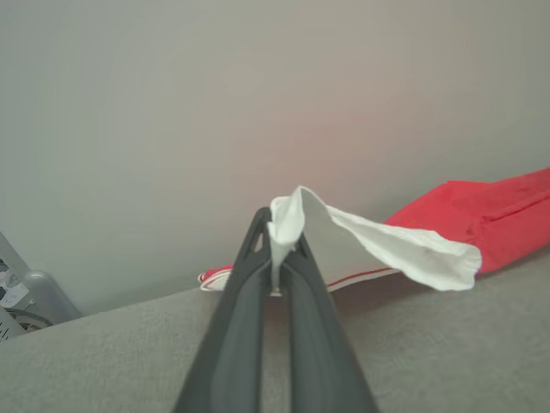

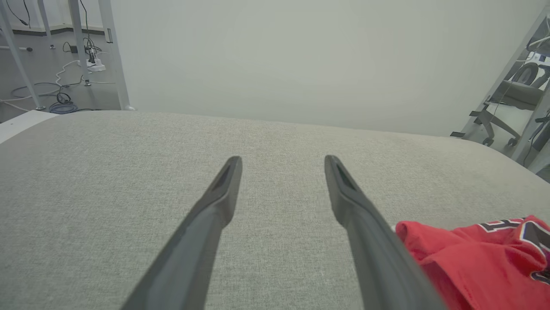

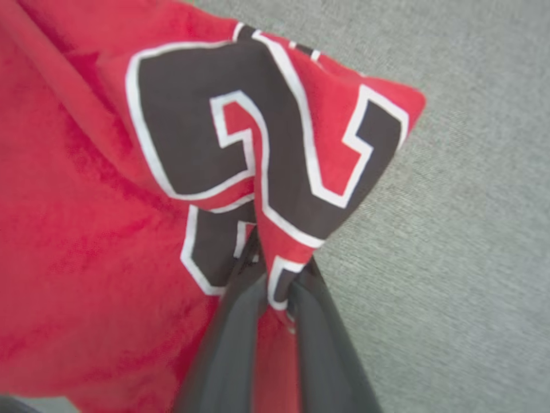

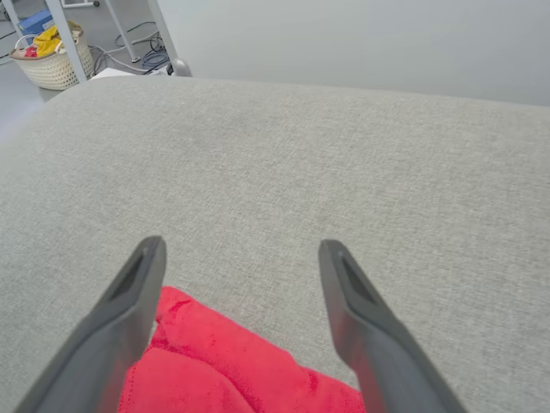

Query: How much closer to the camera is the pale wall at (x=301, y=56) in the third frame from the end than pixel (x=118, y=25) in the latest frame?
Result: 34.0 in
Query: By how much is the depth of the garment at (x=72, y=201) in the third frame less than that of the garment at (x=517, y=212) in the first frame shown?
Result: 6.1 in
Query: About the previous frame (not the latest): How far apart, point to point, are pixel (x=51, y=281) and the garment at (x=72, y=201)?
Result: 1.2 in
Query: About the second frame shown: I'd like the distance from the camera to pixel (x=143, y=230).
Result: 7.8 in
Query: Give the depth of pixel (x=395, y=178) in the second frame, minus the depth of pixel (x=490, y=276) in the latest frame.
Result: 2.9 in
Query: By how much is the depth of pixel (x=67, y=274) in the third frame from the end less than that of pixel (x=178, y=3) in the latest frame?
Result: 22.5 in
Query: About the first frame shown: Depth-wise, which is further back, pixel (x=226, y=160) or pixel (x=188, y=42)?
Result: pixel (x=226, y=160)
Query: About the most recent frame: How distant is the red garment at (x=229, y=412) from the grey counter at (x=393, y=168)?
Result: 9.0 in
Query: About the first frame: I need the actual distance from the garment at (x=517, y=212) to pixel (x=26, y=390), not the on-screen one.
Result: 16.3 in
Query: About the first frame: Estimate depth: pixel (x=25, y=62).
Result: 10.8 in
